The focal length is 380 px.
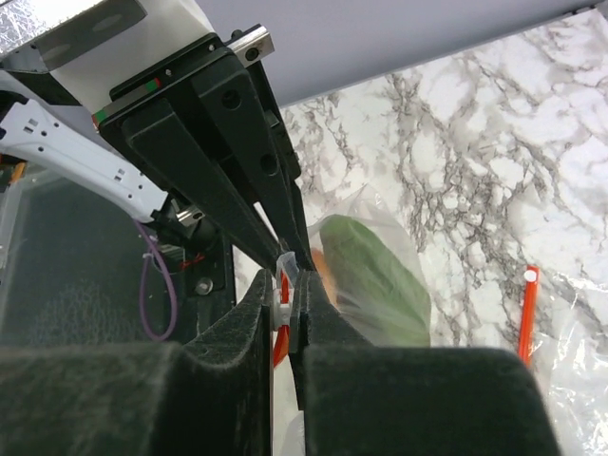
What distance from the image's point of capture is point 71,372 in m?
0.032

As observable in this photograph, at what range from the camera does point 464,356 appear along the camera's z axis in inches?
1.32

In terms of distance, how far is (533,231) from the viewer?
1.698ft

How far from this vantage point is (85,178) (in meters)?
0.454

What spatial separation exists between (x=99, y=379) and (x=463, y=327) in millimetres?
526

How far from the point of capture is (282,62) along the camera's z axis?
2.273 feet

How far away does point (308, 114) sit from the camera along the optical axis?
0.716 meters

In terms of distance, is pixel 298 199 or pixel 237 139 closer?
pixel 237 139

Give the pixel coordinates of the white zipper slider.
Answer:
[286,302]

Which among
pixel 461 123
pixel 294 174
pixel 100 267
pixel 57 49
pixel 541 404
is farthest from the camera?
pixel 100 267

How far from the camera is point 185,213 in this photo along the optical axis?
0.218 meters

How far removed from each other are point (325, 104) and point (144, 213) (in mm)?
395

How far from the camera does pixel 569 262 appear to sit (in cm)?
48.9

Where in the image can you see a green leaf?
(370, 275)

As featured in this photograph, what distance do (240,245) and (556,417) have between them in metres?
0.457

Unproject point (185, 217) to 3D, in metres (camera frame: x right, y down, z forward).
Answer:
(-0.071, -0.008, 0.221)

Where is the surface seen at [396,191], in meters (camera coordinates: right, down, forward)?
(0.146, -0.061, 0.599)

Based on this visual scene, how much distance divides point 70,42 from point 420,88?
646 millimetres
